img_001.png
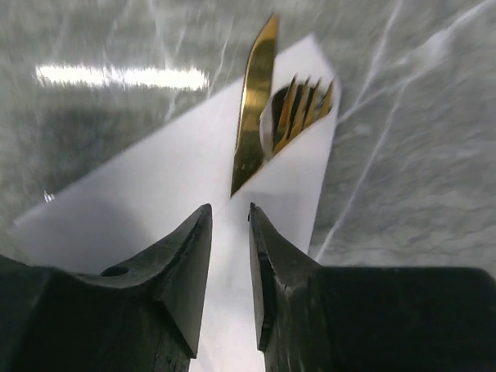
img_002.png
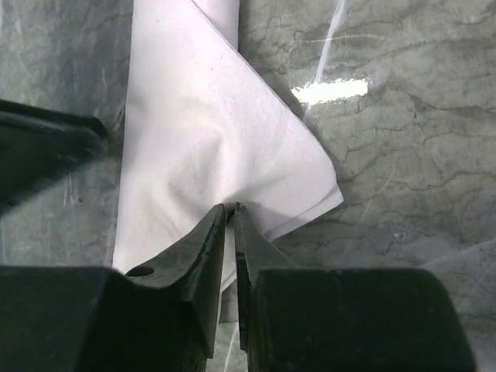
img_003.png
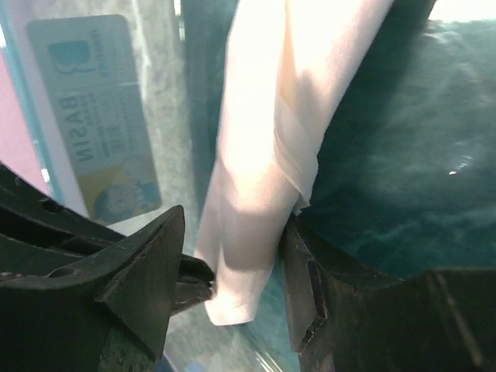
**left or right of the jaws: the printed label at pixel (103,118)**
left

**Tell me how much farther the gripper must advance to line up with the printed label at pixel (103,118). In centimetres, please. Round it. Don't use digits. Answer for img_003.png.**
six centimetres

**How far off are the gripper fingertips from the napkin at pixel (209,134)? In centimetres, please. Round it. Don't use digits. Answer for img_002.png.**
four centimetres

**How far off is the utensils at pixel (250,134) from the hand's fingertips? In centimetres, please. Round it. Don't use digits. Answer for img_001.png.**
five centimetres

